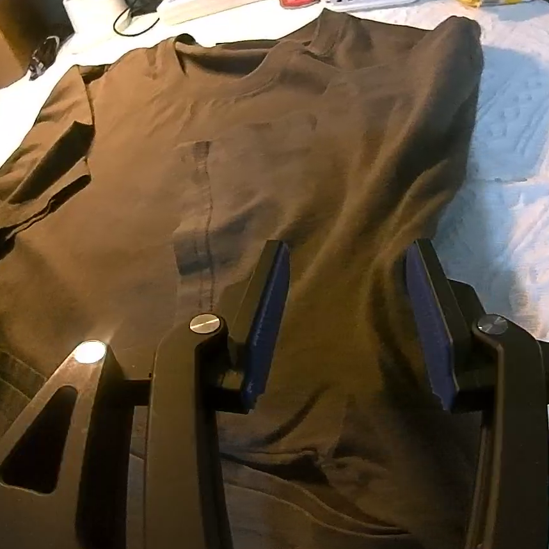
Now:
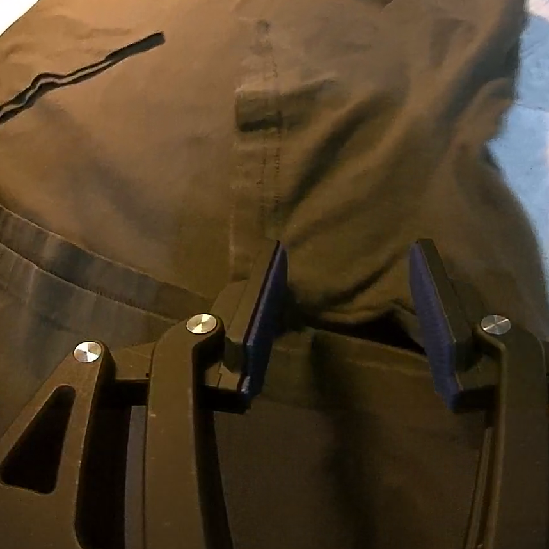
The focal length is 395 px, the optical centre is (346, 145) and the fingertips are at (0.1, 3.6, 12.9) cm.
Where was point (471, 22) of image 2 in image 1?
[407, 93]
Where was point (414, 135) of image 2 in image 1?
[340, 258]
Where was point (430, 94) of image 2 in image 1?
[359, 199]
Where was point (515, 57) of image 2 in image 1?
[469, 118]
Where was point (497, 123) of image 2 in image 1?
[435, 223]
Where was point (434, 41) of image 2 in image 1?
[368, 128]
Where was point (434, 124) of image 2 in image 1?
[358, 240]
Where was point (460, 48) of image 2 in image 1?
[395, 130]
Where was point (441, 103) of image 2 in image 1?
[365, 211]
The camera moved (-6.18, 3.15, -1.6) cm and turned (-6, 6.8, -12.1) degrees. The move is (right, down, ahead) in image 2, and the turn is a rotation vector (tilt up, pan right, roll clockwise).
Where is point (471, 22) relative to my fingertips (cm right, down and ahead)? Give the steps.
In image 1: (407, 93)
Lens distortion: too large to triangulate
Depth ≈ 22.7 cm
Right of the camera ≈ 7.7 cm
Down from the camera ≈ -7.6 cm
Offset = (right, down, depth) - fingertips = (7.7, -7.6, 22.7) - (0.1, 3.6, 12.9) = (7.6, -11.2, 9.8) cm
Is that point where the fingertips would close? no
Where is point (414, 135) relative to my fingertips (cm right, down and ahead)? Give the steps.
In image 1: (340, 258)
Lens distortion: small
Corrected for the turn = (340, 258) rotated by (6, -6.8, 12.1) degrees = (275, 207)
Shift in x = 275 - 414 = -139 px
Pixels from centre = 275 - 346 = -71 px
Depth = (focal length · move right - pixels from centre · move ahead) / shift = (395 · (-6.18) - (-71) · (-1.6)) / (-139) = (-2441.1 - 113.6) / (-139) = -2554.7 / (-139) = 18.4 cm
Right of the camera = (x - centre x) · depth / focal length = (414 - 346) · 18.4 / 395 = 3.2 cm
Down from the camera = (y - centre y) · depth / focal length = (135 - 145) · 18.4 / 395 = -0.5 cm
Offset = (right, down, depth) - fingertips = (3.2, -0.5, 18.4) - (0.1, 3.6, 12.9) = (3.1, -4.1, 5.5) cm
Is that point where the fingertips would close? no
